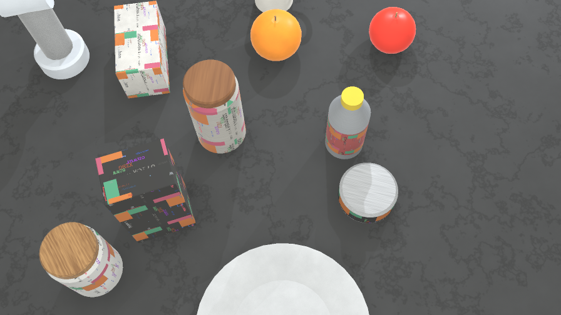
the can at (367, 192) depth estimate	80.4 cm
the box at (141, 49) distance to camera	86.8 cm
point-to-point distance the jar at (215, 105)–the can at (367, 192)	25.1 cm
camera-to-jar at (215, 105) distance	74.2 cm
